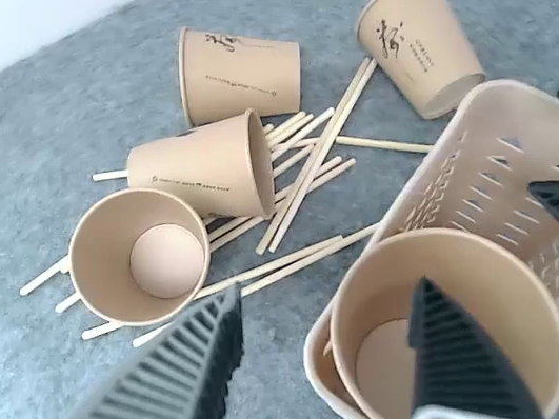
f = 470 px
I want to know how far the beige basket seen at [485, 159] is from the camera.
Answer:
243 mm
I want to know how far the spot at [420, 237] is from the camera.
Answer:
175 mm
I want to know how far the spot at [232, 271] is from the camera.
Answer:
342 mm
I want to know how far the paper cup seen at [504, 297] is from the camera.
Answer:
176 mm
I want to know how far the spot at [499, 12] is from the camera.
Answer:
407 mm
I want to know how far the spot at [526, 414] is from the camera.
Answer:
78 mm
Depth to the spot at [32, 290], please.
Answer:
354 mm
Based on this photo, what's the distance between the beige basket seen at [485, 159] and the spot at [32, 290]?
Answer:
319 mm
